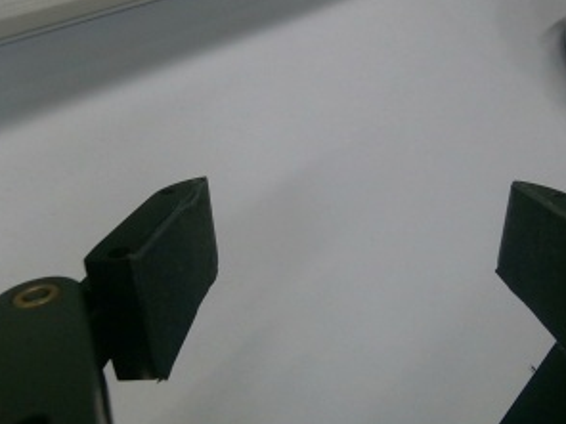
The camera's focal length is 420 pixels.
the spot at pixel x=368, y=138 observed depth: 0.246 metres
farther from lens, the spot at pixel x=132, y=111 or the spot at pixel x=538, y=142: The spot at pixel x=538, y=142
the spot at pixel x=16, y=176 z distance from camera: 0.196 metres
